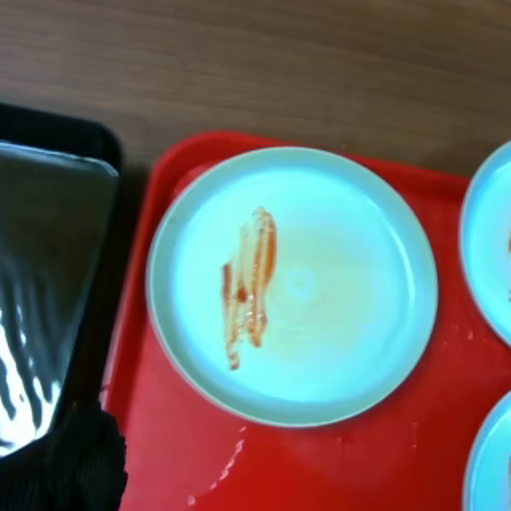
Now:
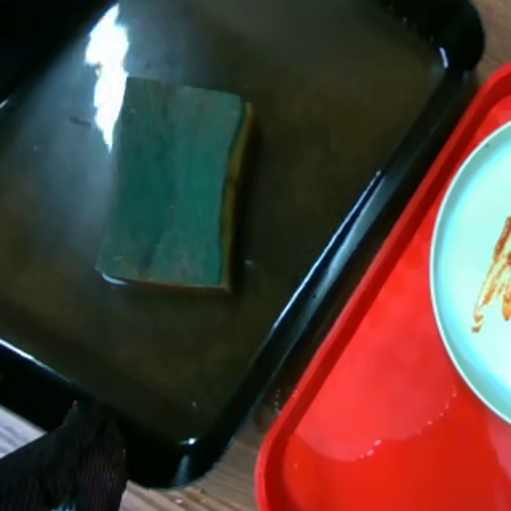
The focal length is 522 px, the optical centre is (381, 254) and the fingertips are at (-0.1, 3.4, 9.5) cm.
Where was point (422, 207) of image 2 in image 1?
[138, 291]
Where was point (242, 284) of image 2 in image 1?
out of view
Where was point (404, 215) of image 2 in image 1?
[122, 304]
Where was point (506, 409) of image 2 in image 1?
[293, 417]
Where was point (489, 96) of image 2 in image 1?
[163, 181]
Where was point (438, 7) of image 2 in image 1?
[75, 135]
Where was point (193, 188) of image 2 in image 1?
out of view
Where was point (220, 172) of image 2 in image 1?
out of view
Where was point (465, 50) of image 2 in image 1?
[115, 157]
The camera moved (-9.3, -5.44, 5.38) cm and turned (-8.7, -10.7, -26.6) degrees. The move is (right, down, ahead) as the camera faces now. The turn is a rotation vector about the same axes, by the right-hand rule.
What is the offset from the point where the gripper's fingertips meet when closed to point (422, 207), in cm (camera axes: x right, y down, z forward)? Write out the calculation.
Same point in image 1: (138, 291)
Lens distortion: small
Corrected for the turn = (138, 291) rotated by (8.7, 10.7, 26.6) degrees = (269, 129)
Shift in x = 269 - 422 = -153 px
Pixels from centre = 269 - 381 = -112 px
Depth = (focal length * move right - pixels from centre * move ahead) / shift = (522 * (-9.3) - (-112) * 5.38) / (-153) = (-4854.6 - (-602.56)) / (-153) = -4252.04 / (-153) = 27.8 cm
Right of the camera = (x - centre x) * depth / focal length = (422 - 381) * 27.8 / 522 = 2.2 cm
Down from the camera = (y - centre y) * depth / focal length = (207 - 254) * 27.8 / 522 = -2.5 cm
Offset = (right, down, depth) - fingertips = (2.2, -2.5, 27.8) - (-0.1, 3.4, 9.5) = (2.3, -5.9, 18.3) cm
Would the fingertips close on that exact spot? no
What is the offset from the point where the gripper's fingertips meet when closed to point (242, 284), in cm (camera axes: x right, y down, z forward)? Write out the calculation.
Same point in image 1: out of view, so can't triangulate
Estimated depth ~ 26.4 cm
Right of the camera = (x - centre x) * depth / focal length = (242 - 381) * 26.4 / 522 = -7.0 cm
Down from the camera = (y - centre y) * depth / focal length = (284 - 254) * 26.4 / 522 = 1.5 cm
Offset = (right, down, depth) - fingertips = (-7.0, 1.5, 26.4) - (-0.1, 3.4, 9.5) = (-6.9, -1.9, 16.9) cm
Would the fingertips close on that exact spot? no
